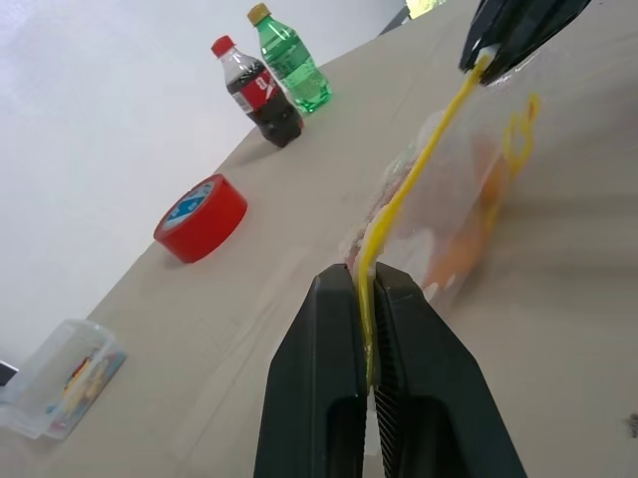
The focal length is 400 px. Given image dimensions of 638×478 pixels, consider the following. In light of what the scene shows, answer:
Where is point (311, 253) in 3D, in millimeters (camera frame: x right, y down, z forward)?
(-7, 10, 322)

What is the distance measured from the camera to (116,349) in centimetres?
39.3

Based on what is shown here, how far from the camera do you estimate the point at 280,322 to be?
281 mm

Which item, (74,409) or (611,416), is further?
(74,409)

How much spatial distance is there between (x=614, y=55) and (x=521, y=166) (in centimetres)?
11.5

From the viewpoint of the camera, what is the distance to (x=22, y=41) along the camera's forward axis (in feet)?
2.007

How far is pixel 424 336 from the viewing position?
0.222ft

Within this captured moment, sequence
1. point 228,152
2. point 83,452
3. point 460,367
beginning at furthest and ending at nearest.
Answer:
point 228,152 > point 83,452 > point 460,367

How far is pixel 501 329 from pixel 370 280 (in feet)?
0.372

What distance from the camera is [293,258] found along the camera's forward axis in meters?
0.332

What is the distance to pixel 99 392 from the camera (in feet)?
1.228

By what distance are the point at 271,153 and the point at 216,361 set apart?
367mm

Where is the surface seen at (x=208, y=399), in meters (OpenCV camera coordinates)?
(-0.076, 0.109, 0.266)

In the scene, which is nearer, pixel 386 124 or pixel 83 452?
pixel 83 452

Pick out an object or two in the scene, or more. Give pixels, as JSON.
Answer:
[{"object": "bag", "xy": [469, 234]}]

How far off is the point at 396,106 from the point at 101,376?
410 millimetres

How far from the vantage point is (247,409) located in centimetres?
23.7

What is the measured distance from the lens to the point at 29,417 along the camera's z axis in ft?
1.215
